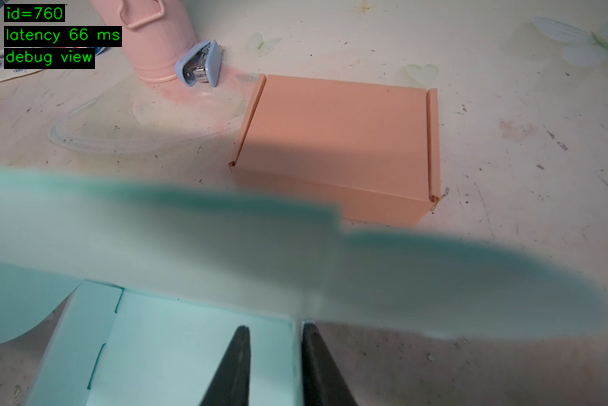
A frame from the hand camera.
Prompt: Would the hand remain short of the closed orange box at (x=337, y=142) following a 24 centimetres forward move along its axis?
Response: No

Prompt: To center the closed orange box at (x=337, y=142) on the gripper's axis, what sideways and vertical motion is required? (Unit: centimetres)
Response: 5.4 right, then 3.3 up

